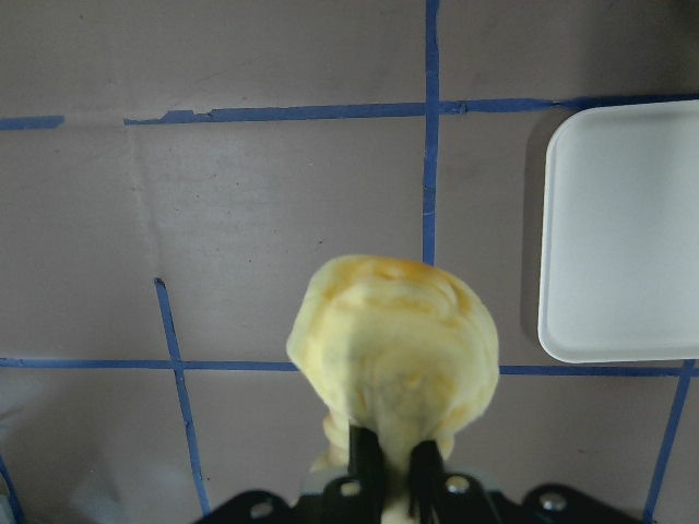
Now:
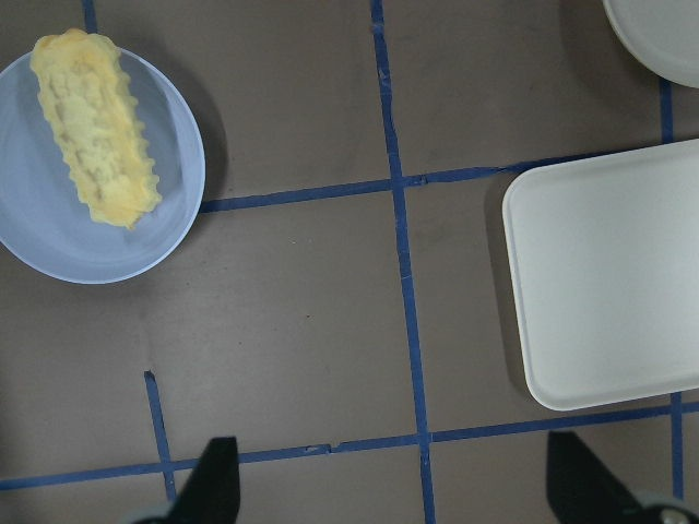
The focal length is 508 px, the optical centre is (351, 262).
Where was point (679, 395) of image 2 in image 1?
[693, 361]
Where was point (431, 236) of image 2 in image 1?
[463, 172]
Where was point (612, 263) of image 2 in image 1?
[657, 222]
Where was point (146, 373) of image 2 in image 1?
[156, 280]
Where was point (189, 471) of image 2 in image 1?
[198, 371]
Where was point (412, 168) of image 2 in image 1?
[452, 92]
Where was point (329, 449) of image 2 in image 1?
hidden
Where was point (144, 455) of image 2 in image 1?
[155, 353]
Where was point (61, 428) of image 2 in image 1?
[76, 321]
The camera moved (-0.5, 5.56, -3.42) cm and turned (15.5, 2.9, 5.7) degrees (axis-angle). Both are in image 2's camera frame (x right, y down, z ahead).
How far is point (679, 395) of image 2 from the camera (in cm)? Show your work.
In image 1: (693, 361)
Lens distortion: small
Corrected for the turn = (693, 361) rotated by (-15.5, -2.9, -5.7) degrees = (699, 472)
Shift in y = 472 − 395 = 77 px
Pixels from centre = 472 − 262 = 210 px
Depth = (focal length × move down − pixels from centre × move ahead) / shift = (508 × 5.56 − 210 × (-3.42)) / 77 = (2824.48 − (-718.2)) / 77 = 3542.68 / 77 = 46.0 cm
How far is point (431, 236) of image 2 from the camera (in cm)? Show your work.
In image 1: (463, 172)
Lens distortion: small
Corrected for the turn = (463, 172) rotated by (-15.5, -2.9, -5.7) degrees = (432, 301)
Shift in y = 301 − 236 = 65 px
Pixels from centre = 301 − 262 = 39 px
Depth = (focal length × move down − pixels from centre × move ahead) / shift = (508 × 5.56 − 39 × (-3.42)) / 65 = (2824.48 − (-133.38)) / 65 = 2957.86 / 65 = 45.5 cm
